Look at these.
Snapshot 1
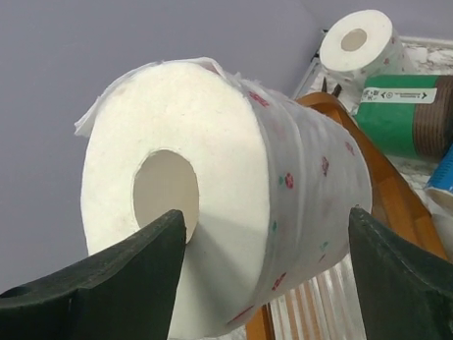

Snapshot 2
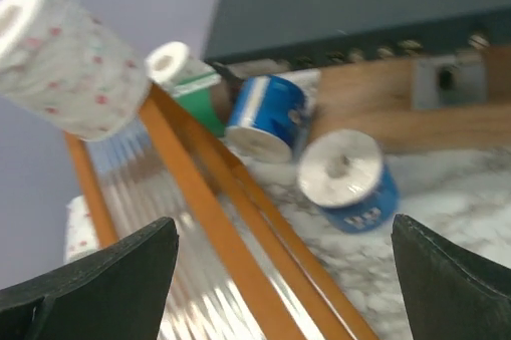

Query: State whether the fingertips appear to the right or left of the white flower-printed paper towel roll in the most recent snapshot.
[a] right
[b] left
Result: [a]
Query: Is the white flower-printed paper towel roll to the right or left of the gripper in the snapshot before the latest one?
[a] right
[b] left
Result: [a]
